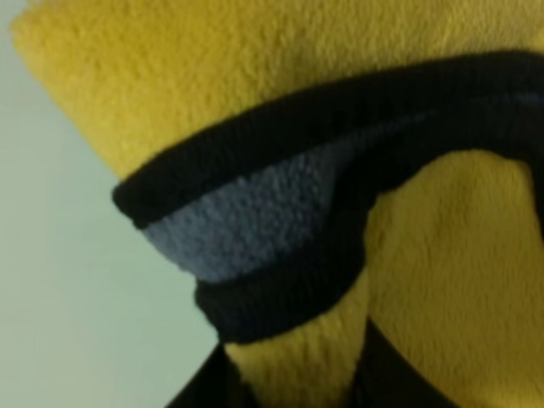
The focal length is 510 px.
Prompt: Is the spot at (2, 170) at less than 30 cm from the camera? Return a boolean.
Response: True

